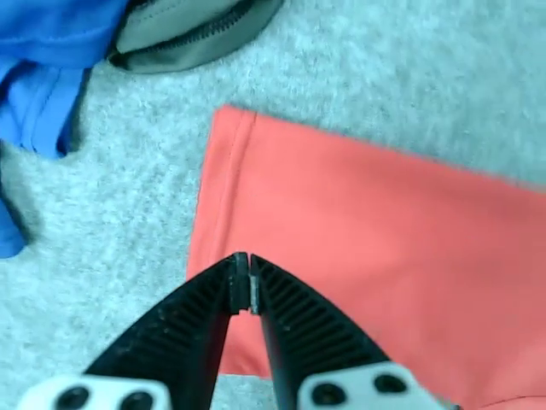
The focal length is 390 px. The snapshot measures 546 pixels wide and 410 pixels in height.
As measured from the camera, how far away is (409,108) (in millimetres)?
203

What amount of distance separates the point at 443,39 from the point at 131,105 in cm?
16.0

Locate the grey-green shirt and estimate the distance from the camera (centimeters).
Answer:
(191, 33), 18.3 centimeters

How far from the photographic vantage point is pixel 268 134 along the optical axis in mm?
204

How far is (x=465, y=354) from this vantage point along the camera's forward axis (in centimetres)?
23.4

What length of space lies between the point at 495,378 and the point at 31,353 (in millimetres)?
282

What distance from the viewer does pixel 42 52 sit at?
0.168 meters

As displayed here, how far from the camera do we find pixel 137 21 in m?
0.173

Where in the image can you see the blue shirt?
[43,52]

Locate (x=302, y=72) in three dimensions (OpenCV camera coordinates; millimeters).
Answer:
(20, -65, 197)

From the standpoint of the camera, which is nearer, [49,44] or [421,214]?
[49,44]

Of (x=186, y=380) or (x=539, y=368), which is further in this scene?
(x=539, y=368)

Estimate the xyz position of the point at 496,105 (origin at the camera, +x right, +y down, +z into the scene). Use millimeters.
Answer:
(123, -50, 204)

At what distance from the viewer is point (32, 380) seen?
24.3 cm

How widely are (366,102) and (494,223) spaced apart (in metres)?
0.101

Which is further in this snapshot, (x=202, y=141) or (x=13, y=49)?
(x=202, y=141)

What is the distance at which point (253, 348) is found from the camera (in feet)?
0.751

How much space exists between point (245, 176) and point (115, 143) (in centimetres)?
7.0

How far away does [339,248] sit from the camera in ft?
0.729
